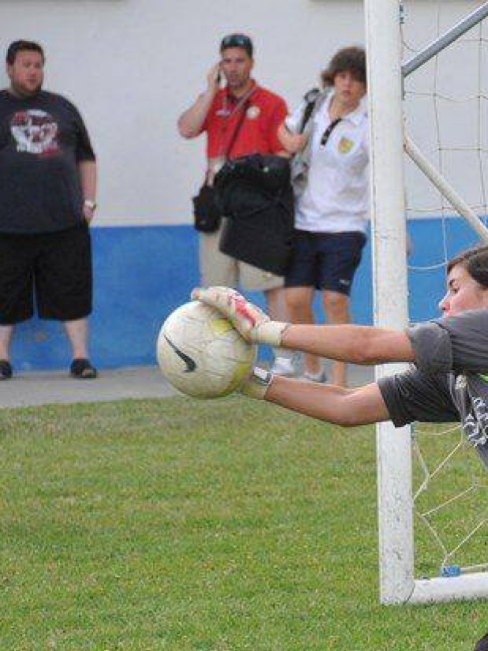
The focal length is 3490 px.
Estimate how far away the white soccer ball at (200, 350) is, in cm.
925.8
